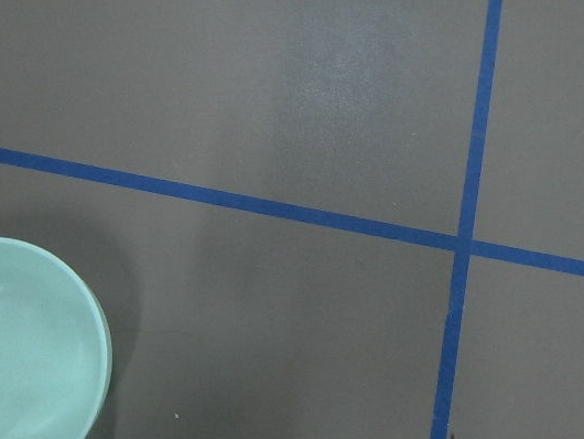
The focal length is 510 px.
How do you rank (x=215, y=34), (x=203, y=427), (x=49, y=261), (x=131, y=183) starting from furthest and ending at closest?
(x=215, y=34) → (x=131, y=183) → (x=203, y=427) → (x=49, y=261)

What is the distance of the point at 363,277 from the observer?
1.080 feet

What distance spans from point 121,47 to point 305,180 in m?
0.160

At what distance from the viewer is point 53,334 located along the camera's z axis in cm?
30.9

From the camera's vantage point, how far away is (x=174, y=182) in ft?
1.109

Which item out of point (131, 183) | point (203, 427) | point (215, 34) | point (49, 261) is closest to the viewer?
point (49, 261)

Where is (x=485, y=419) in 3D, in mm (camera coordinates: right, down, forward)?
(120, 124, 314)

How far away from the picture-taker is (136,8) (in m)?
0.362

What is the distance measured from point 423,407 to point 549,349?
0.294 feet

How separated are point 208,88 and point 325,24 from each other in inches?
3.76

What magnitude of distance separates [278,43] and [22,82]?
178mm

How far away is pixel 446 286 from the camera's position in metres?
0.329

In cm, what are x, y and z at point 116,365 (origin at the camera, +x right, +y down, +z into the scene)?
(-10.9, 9.1, 31.6)

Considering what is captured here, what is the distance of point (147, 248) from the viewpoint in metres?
0.330

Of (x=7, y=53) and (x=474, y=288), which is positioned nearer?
(x=474, y=288)

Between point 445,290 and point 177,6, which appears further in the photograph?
point 177,6

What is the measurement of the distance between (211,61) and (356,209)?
0.475 feet

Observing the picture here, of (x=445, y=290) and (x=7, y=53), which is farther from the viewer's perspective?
(x=7, y=53)

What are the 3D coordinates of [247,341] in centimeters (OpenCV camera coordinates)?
(-2.8, 7.7, 32.0)

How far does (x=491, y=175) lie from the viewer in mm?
344

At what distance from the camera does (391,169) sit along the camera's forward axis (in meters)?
0.343

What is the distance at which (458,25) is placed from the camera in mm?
364

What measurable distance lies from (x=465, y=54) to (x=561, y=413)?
246 mm
